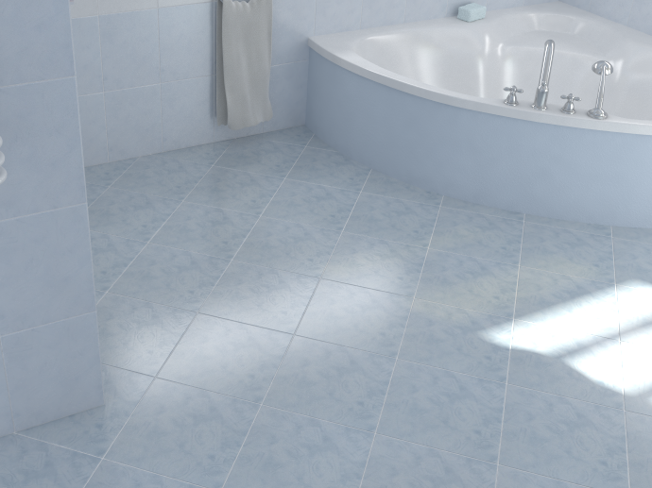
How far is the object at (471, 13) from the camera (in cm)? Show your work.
Edge pixels: (457, 15), (486, 9)
Physical size ≈ 14.6 cm
Size in the image = √((486 − 457)² + (15 − 9)²) = 30 px
Focal length ≈ 840 px
Depth = focal length × physical size ÷ size in the image = 840 × 14.6 ÷ 30 = 408.8 cm
